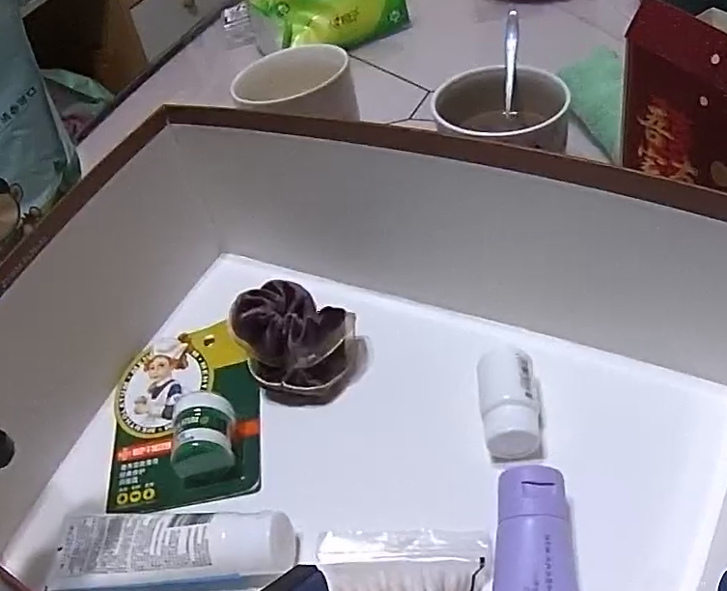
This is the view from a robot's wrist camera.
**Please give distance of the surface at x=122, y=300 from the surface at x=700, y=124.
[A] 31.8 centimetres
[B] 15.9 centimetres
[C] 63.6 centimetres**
A

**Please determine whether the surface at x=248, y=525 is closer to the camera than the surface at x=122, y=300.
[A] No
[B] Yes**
B

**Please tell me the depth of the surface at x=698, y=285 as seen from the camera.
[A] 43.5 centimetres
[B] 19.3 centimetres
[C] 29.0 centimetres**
C

